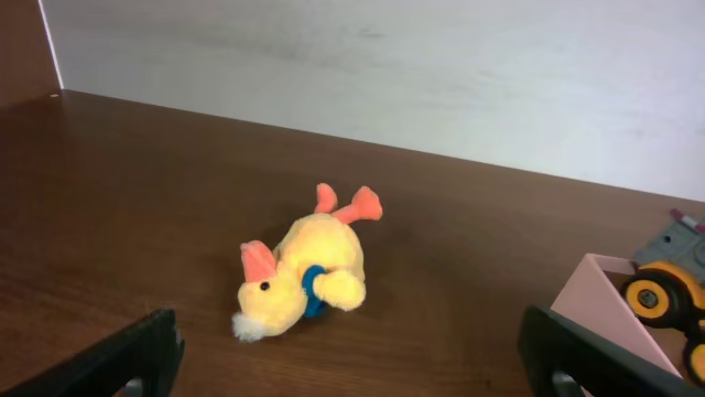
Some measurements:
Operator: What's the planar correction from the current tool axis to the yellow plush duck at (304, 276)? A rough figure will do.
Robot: 1 inch left, 4 inches down
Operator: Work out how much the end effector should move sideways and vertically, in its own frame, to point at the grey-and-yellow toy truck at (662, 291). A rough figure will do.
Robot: 8 inches right, 3 inches down
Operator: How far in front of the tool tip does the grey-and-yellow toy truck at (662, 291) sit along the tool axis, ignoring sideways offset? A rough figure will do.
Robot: about 4 inches
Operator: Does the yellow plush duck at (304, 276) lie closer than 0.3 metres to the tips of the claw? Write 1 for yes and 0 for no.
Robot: 1
